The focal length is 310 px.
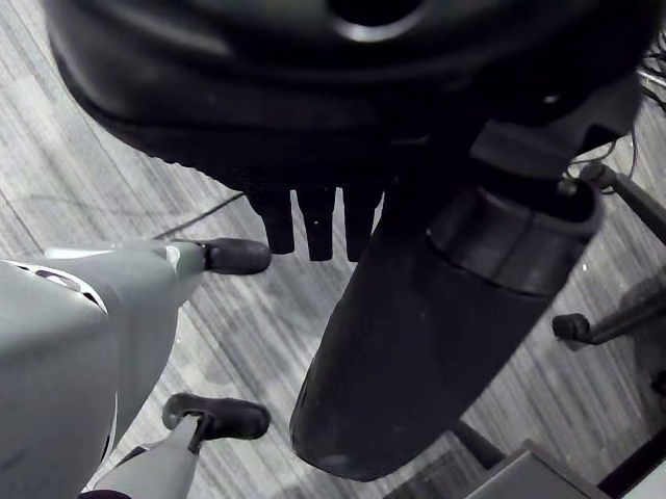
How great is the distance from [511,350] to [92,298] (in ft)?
0.739

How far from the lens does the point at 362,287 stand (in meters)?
0.080

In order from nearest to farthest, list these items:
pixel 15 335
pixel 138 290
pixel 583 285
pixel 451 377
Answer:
pixel 451 377
pixel 15 335
pixel 138 290
pixel 583 285

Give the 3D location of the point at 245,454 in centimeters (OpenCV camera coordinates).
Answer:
(-22.1, 40.1, 66.5)

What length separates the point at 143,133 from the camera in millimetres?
59

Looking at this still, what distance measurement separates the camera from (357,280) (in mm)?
84

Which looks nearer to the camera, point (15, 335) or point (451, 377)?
point (451, 377)

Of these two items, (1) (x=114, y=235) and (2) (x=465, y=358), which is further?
(1) (x=114, y=235)

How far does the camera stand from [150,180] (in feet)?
1.983

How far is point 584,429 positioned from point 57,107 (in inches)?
53.67

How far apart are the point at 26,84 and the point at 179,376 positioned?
1.981 ft

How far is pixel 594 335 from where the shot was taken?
716 mm

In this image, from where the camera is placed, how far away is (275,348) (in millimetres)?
667

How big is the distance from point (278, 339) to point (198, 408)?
18.8 cm

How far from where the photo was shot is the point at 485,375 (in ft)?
0.250

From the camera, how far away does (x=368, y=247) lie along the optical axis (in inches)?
3.12

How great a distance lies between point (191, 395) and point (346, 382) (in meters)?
0.674

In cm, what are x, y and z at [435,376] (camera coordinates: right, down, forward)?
(2.0, 2.7, 7.6)

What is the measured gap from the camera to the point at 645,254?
84.3 cm

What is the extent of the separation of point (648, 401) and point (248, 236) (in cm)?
112.4

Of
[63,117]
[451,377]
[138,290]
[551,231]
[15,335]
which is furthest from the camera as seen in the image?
[63,117]

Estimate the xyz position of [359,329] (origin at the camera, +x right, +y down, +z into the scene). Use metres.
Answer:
(0.002, 0.017, 0.081)
